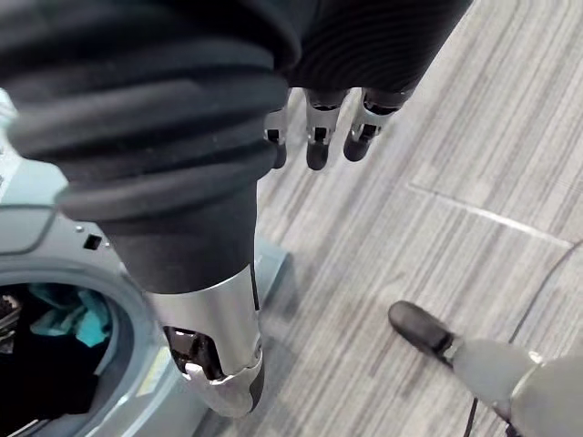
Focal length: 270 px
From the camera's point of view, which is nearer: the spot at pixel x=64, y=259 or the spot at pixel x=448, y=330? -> the spot at pixel x=64, y=259
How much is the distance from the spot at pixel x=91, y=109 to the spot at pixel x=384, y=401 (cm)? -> ~63.6 cm
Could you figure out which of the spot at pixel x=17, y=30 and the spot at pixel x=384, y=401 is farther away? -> the spot at pixel x=384, y=401
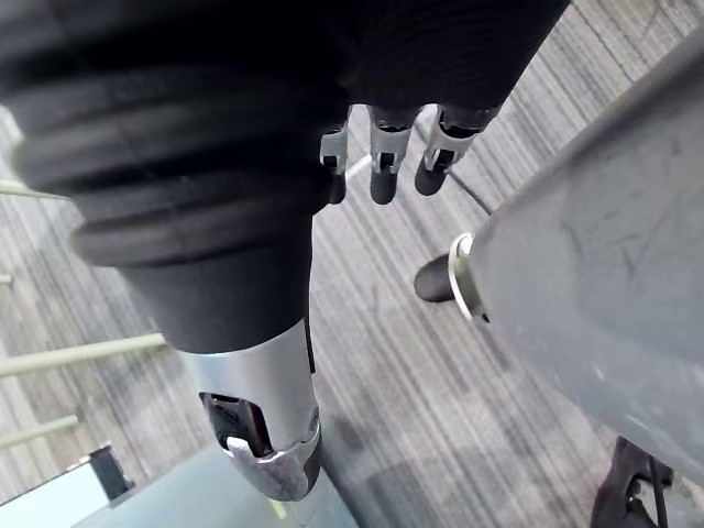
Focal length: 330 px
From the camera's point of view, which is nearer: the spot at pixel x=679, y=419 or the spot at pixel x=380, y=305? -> the spot at pixel x=679, y=419
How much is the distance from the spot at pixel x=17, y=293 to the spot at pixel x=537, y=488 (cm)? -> ~120.8 cm
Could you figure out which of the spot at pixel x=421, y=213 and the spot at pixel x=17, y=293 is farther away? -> the spot at pixel x=17, y=293
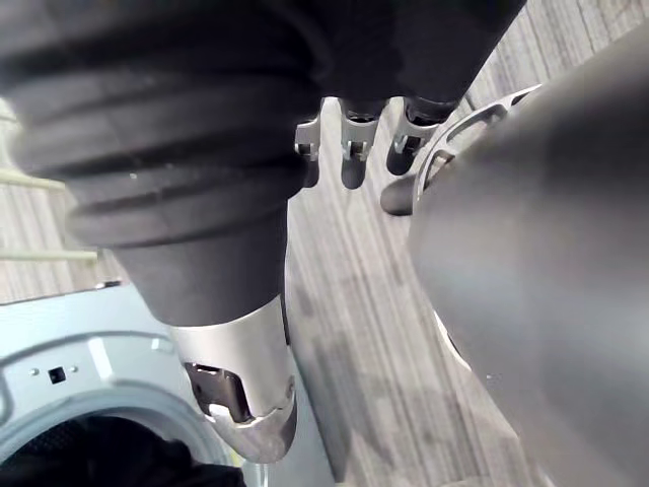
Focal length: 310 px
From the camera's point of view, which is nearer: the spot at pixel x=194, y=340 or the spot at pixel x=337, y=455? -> the spot at pixel x=194, y=340
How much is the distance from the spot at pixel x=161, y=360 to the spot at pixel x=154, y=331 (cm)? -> ~4.1 cm
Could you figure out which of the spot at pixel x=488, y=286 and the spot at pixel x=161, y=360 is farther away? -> the spot at pixel x=161, y=360
